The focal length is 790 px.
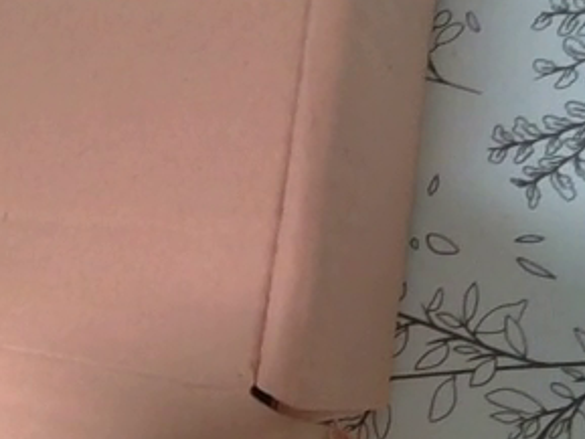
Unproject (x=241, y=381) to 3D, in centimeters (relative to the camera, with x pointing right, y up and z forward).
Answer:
(-0.6, -1.9, 9.3)

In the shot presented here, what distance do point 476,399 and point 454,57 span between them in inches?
2.15

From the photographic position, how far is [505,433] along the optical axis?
0.119 m

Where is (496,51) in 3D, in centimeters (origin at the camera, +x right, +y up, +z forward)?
(3.2, 2.7, 13.2)

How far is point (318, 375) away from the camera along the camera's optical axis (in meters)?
0.098

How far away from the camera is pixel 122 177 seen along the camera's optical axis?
0.104 metres

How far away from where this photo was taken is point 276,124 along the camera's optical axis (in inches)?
3.88

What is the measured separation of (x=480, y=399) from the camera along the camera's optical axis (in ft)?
0.397

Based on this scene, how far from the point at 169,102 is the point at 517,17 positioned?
0.061m

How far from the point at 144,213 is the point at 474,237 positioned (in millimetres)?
53

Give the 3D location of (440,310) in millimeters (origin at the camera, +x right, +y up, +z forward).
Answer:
(22, -14, 126)

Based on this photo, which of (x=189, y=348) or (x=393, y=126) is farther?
(x=393, y=126)

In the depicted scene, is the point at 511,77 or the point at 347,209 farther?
the point at 511,77

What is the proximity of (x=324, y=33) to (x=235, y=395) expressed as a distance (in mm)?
45

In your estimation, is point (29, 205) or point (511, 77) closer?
point (29, 205)

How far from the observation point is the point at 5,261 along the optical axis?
0.107 metres

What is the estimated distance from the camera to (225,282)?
96mm

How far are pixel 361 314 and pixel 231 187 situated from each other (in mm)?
27

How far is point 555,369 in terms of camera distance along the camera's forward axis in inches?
4.67

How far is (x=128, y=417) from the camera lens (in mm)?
96

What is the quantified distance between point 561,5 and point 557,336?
0.051 m
